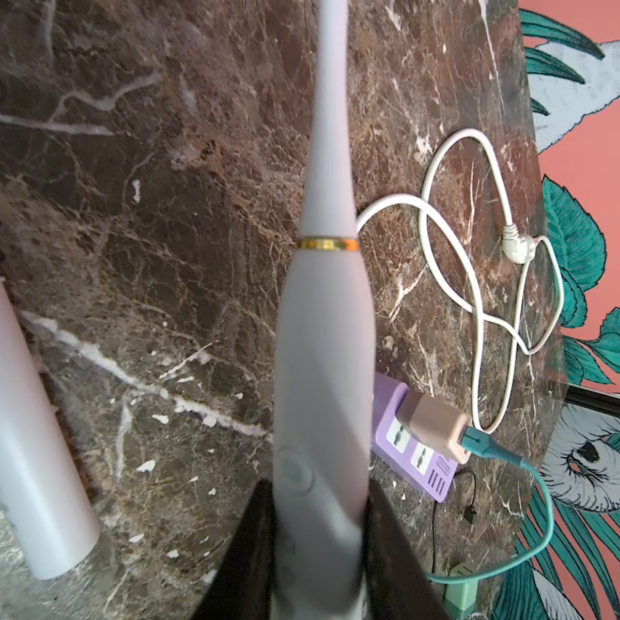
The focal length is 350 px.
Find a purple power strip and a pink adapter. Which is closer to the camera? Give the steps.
Purple power strip: pixel (426, 468), depth ≈ 31.3 cm
Pink adapter: pixel (429, 424), depth ≈ 24.7 cm
Compare the depths: 24.7 < 31.3
Closer: pink adapter
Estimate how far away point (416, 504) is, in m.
0.373
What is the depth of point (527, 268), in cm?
49.6
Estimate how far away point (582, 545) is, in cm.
67.0
